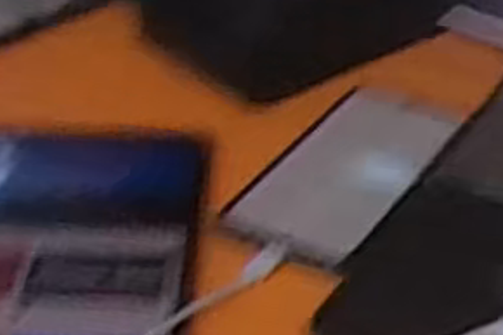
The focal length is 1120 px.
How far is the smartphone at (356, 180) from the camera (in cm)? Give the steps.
Edges: (221, 223), (462, 121)
Physical span parallel to the image plane ≈ 14.5 cm
Apparent span = √((462 − 221)² + (223 − 121)²) = 262 px
Distance from the camera = focal length × physical span / apparent span = 1120 × 14.5 / 262 = 62.0 cm
